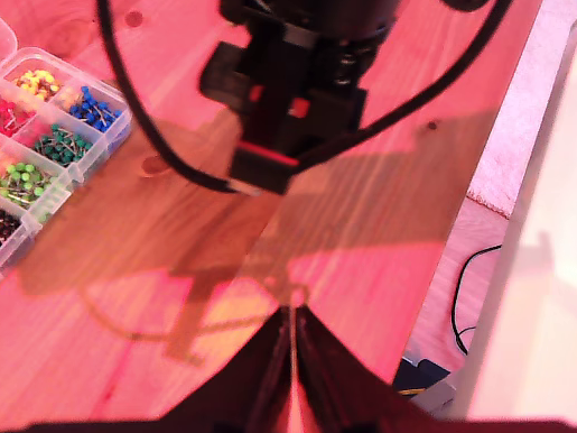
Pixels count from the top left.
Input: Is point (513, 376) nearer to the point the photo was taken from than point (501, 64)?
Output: Yes.
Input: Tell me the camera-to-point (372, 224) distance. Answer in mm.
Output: 268 mm.
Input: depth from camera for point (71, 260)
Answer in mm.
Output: 224 mm.
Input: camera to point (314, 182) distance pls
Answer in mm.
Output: 272 mm.
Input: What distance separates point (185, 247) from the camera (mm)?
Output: 239 mm.
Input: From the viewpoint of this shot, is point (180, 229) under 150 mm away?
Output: No.
